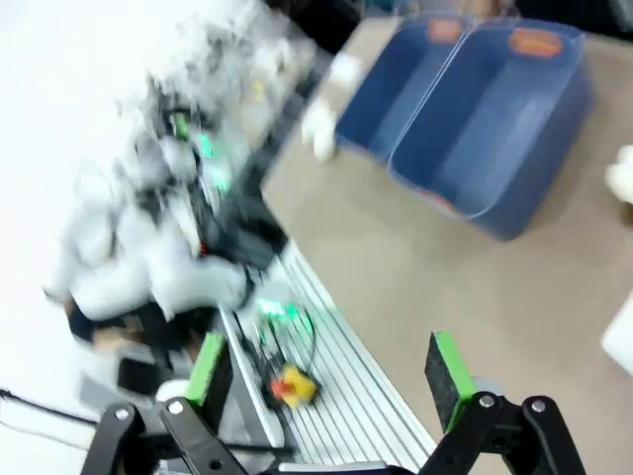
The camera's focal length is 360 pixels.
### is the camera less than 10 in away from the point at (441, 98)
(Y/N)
N.

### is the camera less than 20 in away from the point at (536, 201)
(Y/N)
Y.

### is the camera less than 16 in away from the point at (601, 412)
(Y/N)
Y.

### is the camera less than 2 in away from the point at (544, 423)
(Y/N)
N.

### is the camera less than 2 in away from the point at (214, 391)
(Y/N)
N.

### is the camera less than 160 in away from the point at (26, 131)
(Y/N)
Y.

